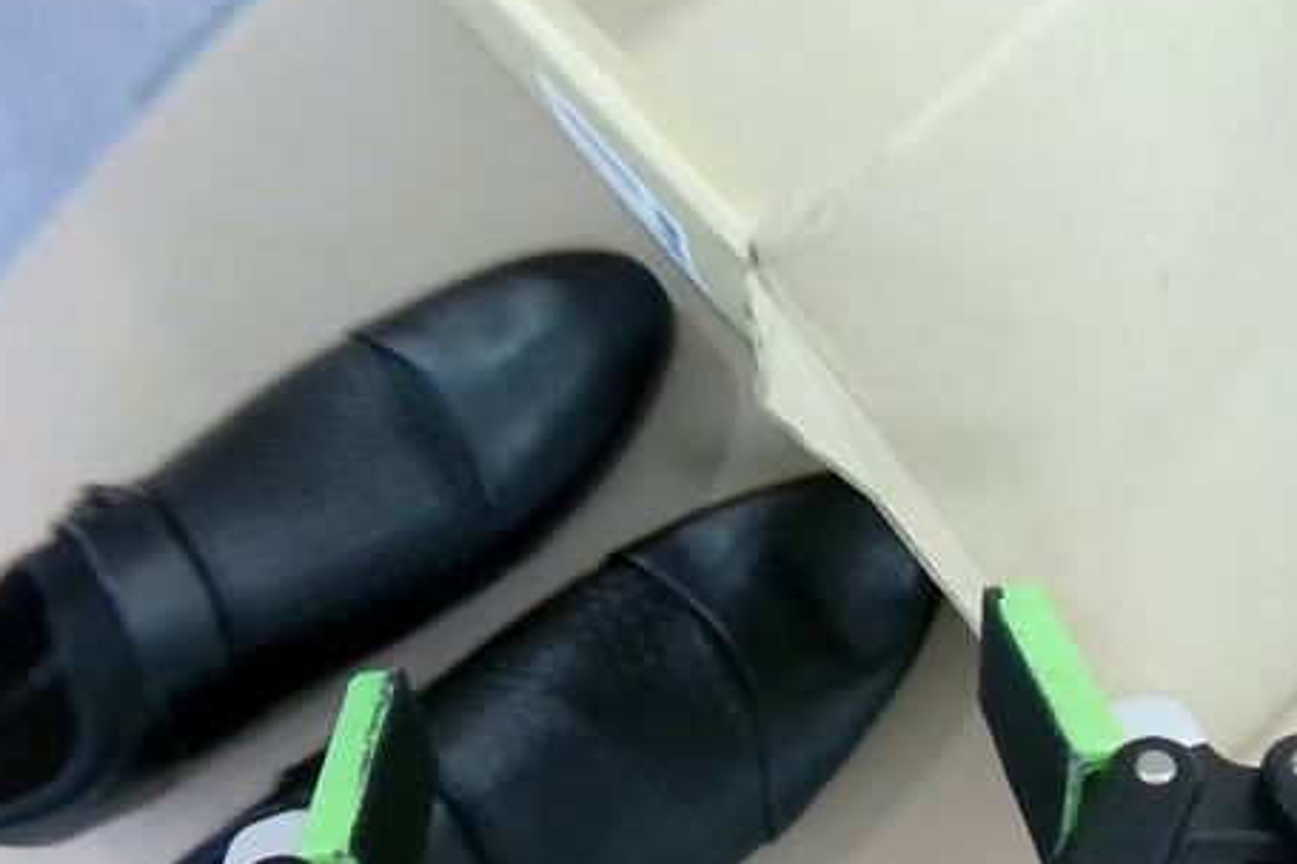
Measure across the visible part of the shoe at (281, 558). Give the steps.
Actual size ≈ 7.2 cm
Endpoints: (205, 434), (344, 660)
Size in pixels = sqrt((344 - 205)^2 + (660 - 434)^2) = 265 px
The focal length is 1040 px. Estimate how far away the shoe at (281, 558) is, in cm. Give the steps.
Depth = focal length * actual size / size in pixels = 1040 * 7.2 / 265 = 28.3 cm
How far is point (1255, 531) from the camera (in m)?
0.210
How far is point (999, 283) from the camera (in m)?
0.180
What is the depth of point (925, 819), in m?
0.264
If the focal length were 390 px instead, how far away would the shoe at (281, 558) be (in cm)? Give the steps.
Depth = focal length * actual size / size in pixels = 390 * 7.2 / 265 = 10.6 cm
